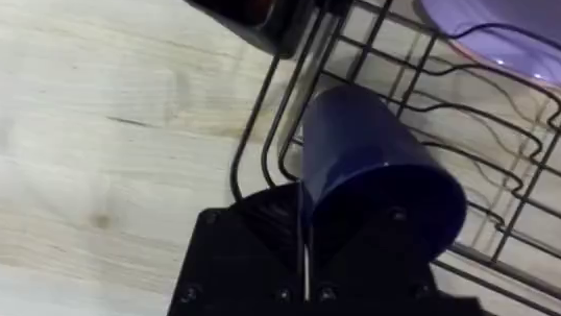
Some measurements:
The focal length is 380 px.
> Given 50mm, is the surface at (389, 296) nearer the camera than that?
no
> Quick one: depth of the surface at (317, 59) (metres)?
0.294m
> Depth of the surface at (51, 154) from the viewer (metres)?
0.316m
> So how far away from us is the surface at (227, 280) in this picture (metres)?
0.125m
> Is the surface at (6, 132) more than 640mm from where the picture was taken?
no
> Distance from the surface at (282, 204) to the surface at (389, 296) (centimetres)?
6.4cm
